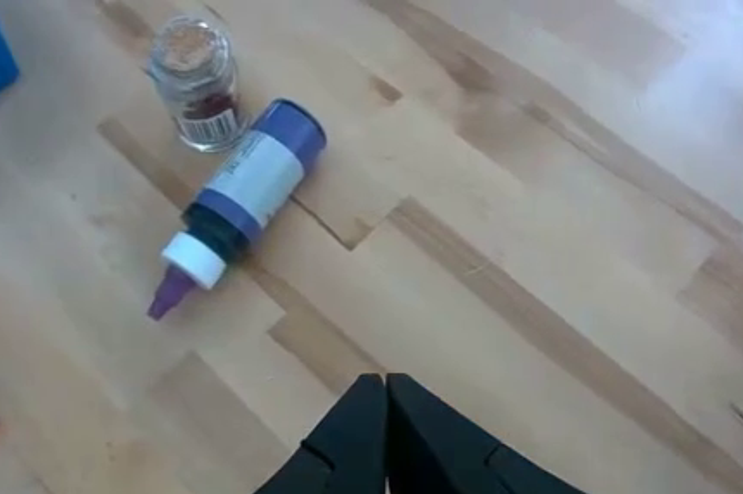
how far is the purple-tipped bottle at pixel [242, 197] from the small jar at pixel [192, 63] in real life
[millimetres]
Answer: about 63 mm
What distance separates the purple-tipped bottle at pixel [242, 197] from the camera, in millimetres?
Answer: about 255 mm
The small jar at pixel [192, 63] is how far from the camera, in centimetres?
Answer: about 24.9 cm
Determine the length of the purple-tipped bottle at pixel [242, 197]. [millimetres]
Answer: about 120 mm
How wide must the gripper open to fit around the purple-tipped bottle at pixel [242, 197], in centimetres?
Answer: about 3.4 cm
